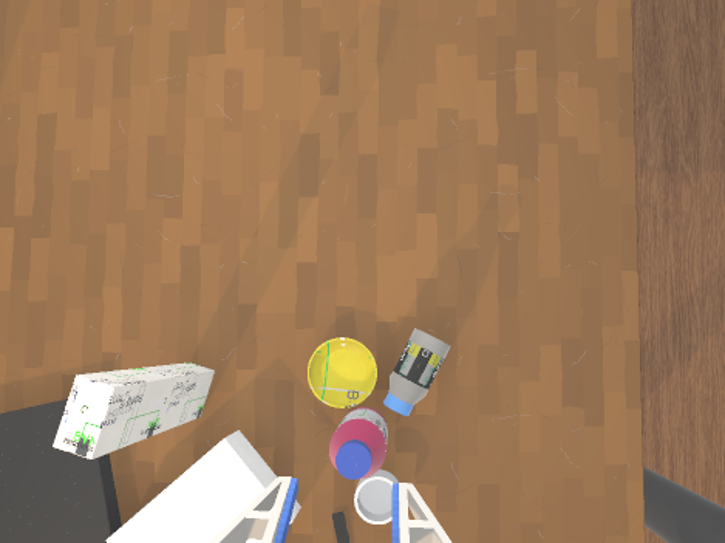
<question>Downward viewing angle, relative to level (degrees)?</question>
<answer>80</answer>
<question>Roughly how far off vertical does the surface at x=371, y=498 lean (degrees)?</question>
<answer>89</answer>
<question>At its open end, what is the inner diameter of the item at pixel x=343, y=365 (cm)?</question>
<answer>7.2</answer>
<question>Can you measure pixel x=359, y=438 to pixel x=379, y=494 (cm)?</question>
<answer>13.2</answer>
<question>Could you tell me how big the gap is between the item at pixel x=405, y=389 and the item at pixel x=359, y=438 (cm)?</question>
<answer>1.4</answer>
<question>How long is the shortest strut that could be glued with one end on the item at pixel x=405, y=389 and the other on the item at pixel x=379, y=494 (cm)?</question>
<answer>6.8</answer>
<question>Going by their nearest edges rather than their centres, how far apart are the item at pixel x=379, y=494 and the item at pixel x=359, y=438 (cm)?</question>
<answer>1.8</answer>
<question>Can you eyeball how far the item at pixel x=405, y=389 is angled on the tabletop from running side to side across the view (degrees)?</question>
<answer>62</answer>
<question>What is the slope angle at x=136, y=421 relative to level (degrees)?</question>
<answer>90</answer>
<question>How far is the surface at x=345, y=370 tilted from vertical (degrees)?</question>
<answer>90</answer>
